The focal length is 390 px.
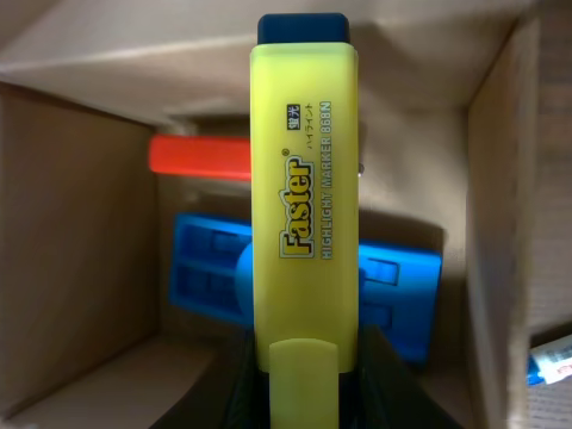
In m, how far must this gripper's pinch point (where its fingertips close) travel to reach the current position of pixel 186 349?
0.15

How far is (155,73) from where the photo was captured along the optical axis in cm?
14.9

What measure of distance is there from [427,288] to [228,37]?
0.452 ft

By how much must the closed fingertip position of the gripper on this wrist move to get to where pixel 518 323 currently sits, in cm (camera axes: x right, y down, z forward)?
(5.4, -0.6, 0.1)

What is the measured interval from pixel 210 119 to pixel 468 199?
14.2cm

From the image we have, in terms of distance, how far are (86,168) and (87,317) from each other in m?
0.07

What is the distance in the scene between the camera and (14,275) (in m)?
0.17

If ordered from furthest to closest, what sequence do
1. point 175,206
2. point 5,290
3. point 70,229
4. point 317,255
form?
1. point 175,206
2. point 70,229
3. point 5,290
4. point 317,255

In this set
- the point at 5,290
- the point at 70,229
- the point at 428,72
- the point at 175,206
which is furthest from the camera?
the point at 175,206

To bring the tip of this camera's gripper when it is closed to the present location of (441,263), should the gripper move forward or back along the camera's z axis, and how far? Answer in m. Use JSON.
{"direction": "forward", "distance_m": 0.083}

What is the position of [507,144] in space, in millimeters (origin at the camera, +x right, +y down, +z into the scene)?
(61, -19, 101)

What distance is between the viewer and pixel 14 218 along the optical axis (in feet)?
0.54

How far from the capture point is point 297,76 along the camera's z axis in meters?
0.08

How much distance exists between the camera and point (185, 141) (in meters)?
0.19

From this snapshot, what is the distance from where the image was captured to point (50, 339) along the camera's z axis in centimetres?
18.0

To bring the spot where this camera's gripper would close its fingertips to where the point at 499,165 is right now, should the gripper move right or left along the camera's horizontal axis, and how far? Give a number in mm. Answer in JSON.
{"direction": "right", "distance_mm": 57}

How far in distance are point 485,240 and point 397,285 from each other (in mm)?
57

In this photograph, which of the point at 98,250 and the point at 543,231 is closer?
the point at 543,231

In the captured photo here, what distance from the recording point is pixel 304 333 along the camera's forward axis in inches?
3.03

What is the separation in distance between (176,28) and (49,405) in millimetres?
163

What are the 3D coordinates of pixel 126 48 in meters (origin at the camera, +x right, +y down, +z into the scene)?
(-0.054, -0.057, 0.135)

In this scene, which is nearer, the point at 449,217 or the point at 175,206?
the point at 449,217

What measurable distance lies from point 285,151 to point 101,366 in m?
0.18

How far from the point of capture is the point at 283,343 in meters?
0.08

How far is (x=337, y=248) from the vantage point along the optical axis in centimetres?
7.6

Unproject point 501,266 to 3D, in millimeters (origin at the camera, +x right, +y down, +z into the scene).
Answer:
(62, 15, 107)
